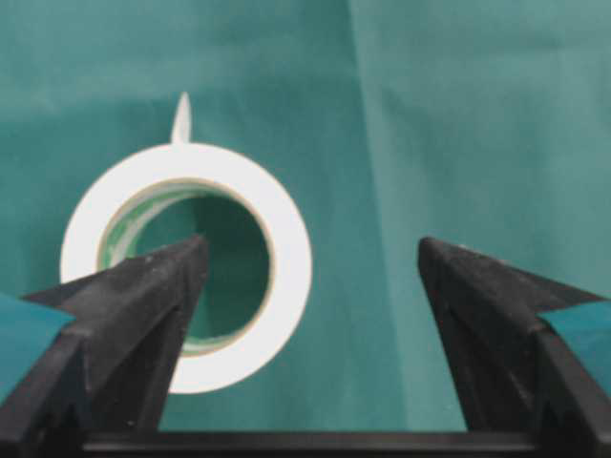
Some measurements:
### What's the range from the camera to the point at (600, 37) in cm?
34.5 centimeters

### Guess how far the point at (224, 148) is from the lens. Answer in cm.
33.2 centimeters

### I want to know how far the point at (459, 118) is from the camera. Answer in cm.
33.5 centimeters

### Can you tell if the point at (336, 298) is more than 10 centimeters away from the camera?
yes

